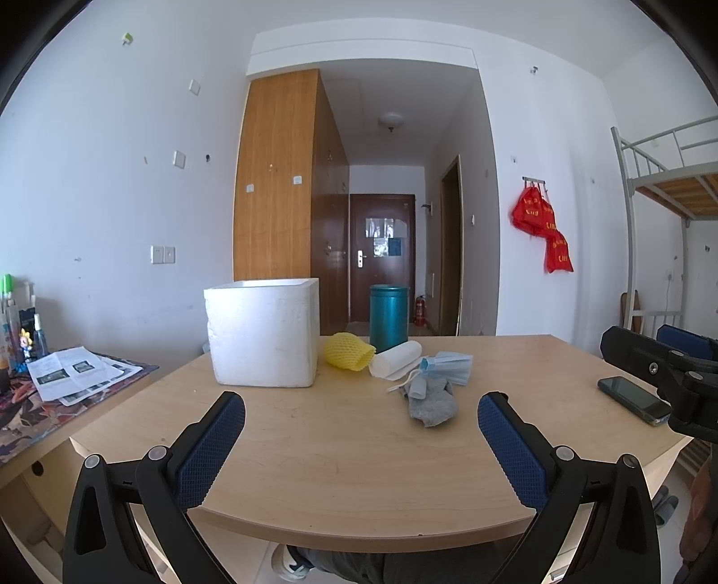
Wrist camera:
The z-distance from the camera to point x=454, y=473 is 21.9 cm.
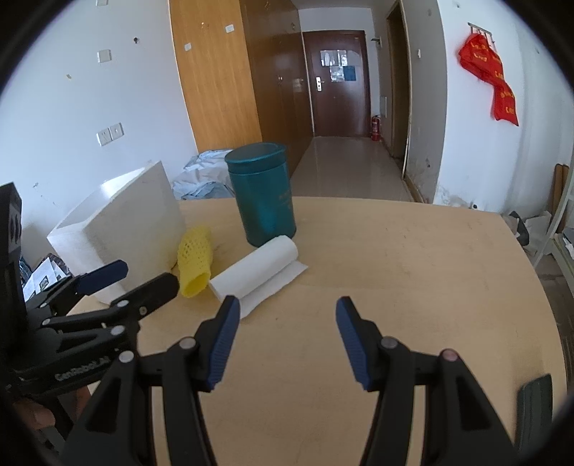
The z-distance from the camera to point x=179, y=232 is 34.6 cm.
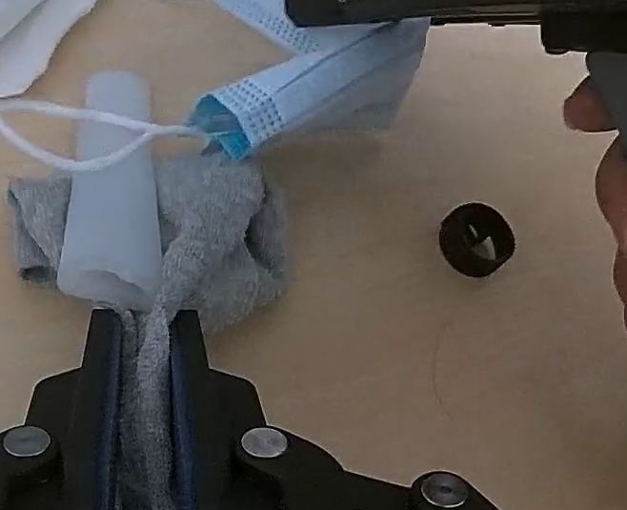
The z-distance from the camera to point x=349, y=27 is 18.5 cm.
